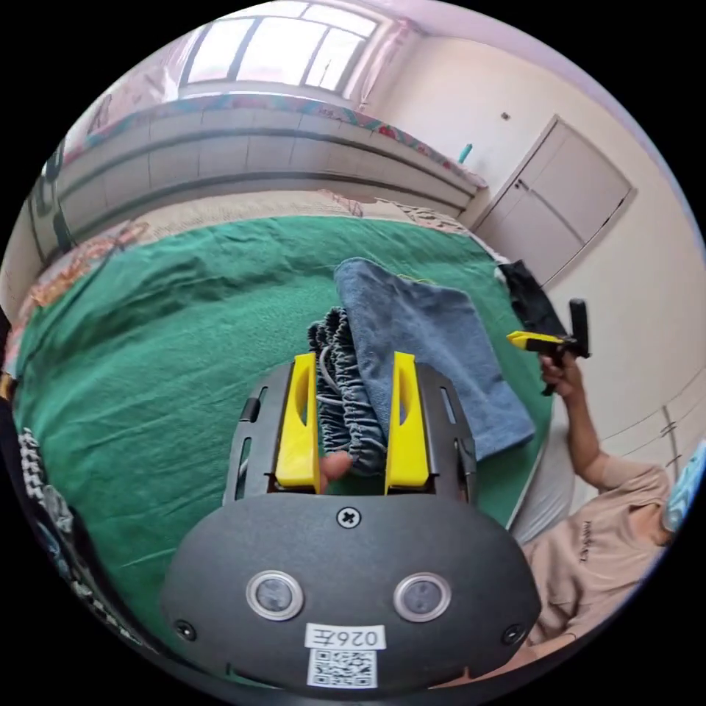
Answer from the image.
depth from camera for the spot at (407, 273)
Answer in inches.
20.5
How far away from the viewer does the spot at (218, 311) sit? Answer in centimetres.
29.4
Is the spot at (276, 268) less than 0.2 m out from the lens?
No.
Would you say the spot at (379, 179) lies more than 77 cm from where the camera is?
Yes.
